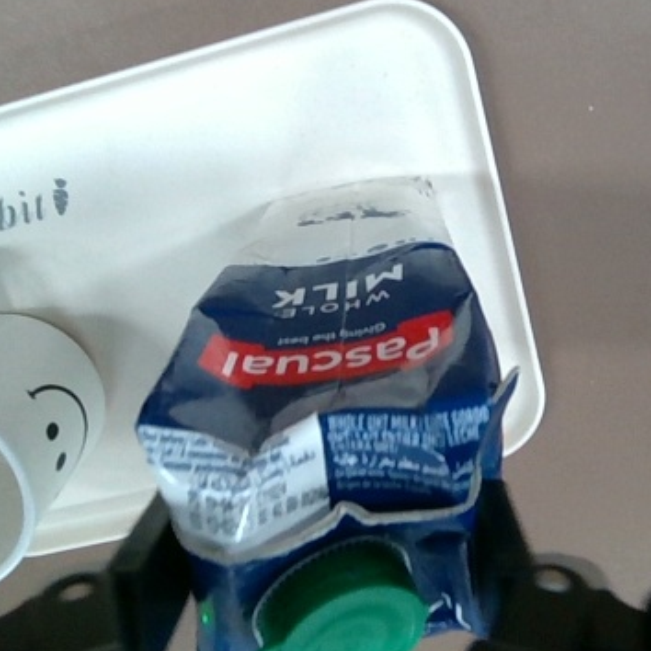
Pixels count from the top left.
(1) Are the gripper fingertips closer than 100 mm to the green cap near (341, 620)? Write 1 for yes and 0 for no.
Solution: 1
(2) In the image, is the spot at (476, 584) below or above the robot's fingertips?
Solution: below
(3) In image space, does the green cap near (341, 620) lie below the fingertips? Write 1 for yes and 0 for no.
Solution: 1
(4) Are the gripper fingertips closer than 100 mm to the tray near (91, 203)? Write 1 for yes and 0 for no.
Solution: 0
